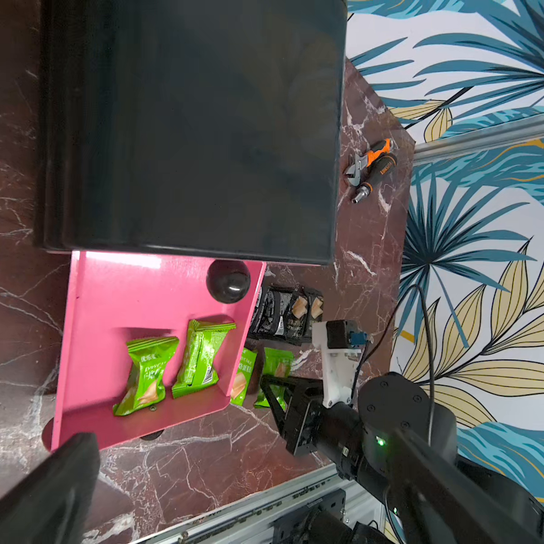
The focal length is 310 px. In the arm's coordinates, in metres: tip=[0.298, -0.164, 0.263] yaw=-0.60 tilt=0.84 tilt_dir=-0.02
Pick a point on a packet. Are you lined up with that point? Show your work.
Packet: pixel (150, 352)
Where the gripper would land if it went straight down: (68, 331)
Error right in the picture ≈ 0.058 m
Error up in the picture ≈ -0.023 m
Picture right, in the arm's axes = (cos(yaw), sin(yaw)) = (cos(-0.60), sin(-0.60)) = (0.825, -0.565)
Picture up, in the arm's axes = (-sin(yaw), cos(yaw)) = (0.565, 0.825)
Move = error right × picture right + error up × picture up = 0.058 × (0.825, -0.565) + (-0.023) × (0.565, 0.825) = (0.035, -0.052) m
Goal = tip + move = (0.298, -0.164) + (0.035, -0.052) = (0.333, -0.216) m
Length of the move = √(0.035² + (-0.052)²) = 0.063 m
Lined up (within 0.02 m)? 0.063 ≥ 0.02, so no
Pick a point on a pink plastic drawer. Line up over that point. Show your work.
Pink plastic drawer: pixel (135, 295)
Where the gripper would land if it went straight down: (68, 331)
Error right in the picture ≈ 0.048 m
Error up in the picture ≈ 0.023 m
Picture right, in the arm's axes = (cos(yaw), sin(yaw)) = (cos(-0.60), sin(-0.60)) = (0.825, -0.565)
Picture up, in the arm's axes = (-sin(yaw), cos(yaw)) = (0.565, 0.825)
Move = error right × picture right + error up × picture up = 0.048 × (0.825, -0.565) + 0.023 × (0.565, 0.825) = (0.053, -0.008) m
Goal = tip + move = (0.298, -0.164) + (0.053, -0.008) = (0.351, -0.172) m
Length of the move = √(0.053² + (-0.008)²) = 0.054 m
Already lined up (within 0.02 m)? 0.054 ≥ 0.02, so no
